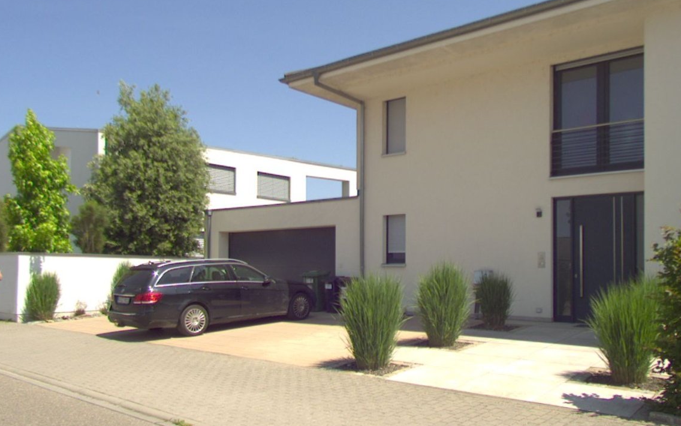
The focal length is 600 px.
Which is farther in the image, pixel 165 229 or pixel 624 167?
pixel 165 229

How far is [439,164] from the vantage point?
46.4ft

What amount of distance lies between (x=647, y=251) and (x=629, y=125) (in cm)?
238

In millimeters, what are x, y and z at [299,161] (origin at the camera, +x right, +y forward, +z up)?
(-1984, 29036, 2391)

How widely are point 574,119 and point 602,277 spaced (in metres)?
3.20

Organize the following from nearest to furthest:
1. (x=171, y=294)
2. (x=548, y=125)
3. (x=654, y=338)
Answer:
(x=654, y=338) → (x=171, y=294) → (x=548, y=125)

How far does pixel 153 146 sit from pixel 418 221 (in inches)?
369

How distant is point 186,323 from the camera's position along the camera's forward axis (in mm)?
11745

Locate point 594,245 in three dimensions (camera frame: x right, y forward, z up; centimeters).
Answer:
(506, 1197, -63)

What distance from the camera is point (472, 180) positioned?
13.6 metres

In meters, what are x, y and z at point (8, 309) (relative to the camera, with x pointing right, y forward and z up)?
(-8.63, 15.27, -2.45)

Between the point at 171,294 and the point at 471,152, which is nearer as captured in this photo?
the point at 171,294

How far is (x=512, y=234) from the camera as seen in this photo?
12885mm

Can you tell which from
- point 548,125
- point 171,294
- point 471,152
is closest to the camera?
point 171,294

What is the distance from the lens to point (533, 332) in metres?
10.8

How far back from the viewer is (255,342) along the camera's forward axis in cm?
1083

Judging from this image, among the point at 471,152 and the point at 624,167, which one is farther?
the point at 471,152

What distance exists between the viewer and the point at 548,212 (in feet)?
40.8

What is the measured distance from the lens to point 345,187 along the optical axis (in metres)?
32.1

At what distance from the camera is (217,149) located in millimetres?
25153

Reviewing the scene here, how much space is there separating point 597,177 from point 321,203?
7.26m

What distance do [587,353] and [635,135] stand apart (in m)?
5.03

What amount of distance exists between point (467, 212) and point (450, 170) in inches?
42.7
